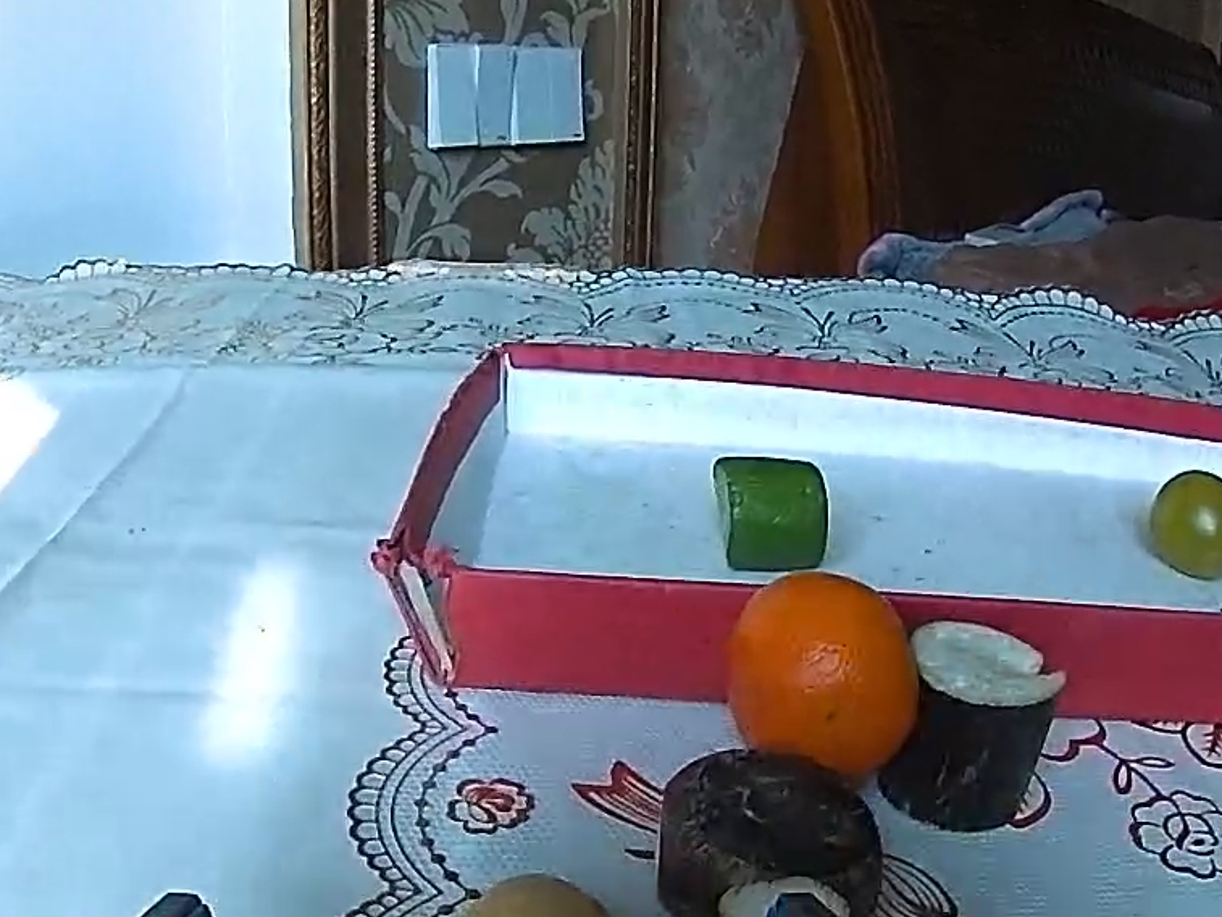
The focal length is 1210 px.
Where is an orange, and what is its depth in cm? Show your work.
Location: (822, 669)
Opposite edges: (731, 639), (916, 702)
Size in pixels = sqrt((916 - 731)^2 + (702 - 639)^2) = 195 px
True size ≈ 3.9 cm
Depth = focal length * true size / size in pixels = 1210 * 3.9 / 195 = 24.2 cm
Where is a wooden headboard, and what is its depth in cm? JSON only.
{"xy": [966, 94], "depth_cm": 133.9}
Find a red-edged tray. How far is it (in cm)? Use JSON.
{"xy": [598, 443], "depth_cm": 42.9}
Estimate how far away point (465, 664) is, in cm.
27.3
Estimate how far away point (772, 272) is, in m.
1.318
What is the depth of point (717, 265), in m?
1.308
